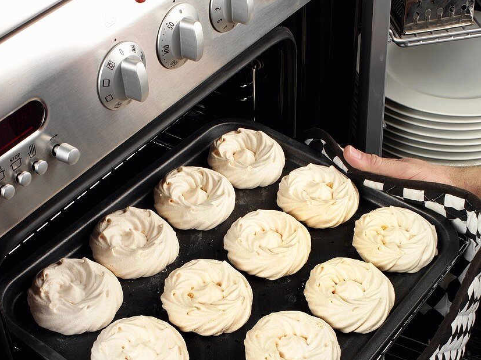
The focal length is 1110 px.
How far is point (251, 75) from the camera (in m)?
1.143
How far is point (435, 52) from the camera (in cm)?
139.1
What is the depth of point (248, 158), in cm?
113.8
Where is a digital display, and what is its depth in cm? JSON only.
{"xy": [9, 132], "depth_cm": 80.7}
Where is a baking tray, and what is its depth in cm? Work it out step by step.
Pixel: (263, 292)
Endpoints: (4, 276), (416, 308)
Apparent size = √((416 - 4)² + (308 - 276)²) = 413 px
Actual size ≈ 38.5 cm
Depth = focal length × actual size / apparent size = 1110 × 38.5 / 413 = 103.5 cm
